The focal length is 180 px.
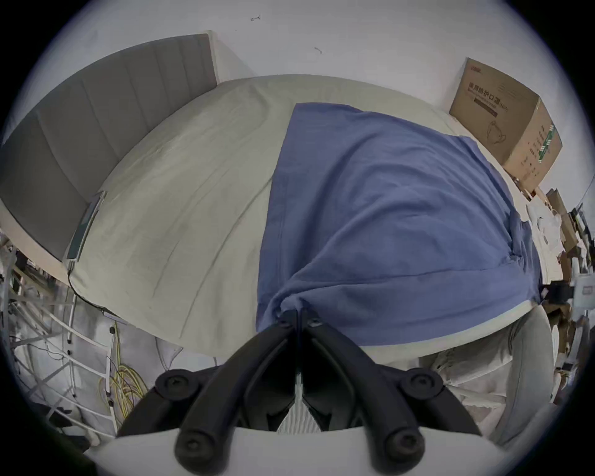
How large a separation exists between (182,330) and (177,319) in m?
0.012

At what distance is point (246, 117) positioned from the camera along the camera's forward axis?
13.07 inches

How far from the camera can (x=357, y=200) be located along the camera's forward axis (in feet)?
0.647

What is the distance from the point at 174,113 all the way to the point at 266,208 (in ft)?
2.164

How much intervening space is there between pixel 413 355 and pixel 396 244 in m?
0.119

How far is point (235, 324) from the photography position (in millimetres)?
139

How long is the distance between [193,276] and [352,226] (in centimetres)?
17.1

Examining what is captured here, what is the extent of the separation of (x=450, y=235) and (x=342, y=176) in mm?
160

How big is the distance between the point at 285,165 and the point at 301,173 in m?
0.028

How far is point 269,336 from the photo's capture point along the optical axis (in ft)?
0.254

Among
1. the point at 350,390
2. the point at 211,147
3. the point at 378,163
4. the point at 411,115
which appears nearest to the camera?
the point at 350,390

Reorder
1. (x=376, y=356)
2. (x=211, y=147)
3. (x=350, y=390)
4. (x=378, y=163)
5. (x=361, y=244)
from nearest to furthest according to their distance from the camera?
(x=350, y=390) → (x=376, y=356) → (x=361, y=244) → (x=378, y=163) → (x=211, y=147)

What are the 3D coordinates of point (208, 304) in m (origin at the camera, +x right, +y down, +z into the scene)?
(-0.083, 0.061, 0.144)

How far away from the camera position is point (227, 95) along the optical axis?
0.474 meters

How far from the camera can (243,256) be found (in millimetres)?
167

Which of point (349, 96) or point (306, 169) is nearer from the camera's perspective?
point (306, 169)

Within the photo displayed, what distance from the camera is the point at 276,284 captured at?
159mm

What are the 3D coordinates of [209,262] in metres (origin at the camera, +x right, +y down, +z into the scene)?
(-0.089, 0.023, 0.162)

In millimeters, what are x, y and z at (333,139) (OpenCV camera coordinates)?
(58, -161, 255)

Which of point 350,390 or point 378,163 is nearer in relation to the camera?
point 350,390

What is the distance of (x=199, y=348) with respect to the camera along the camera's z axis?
0.127 m

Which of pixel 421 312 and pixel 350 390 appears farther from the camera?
pixel 421 312

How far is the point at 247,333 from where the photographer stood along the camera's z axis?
0.448 ft
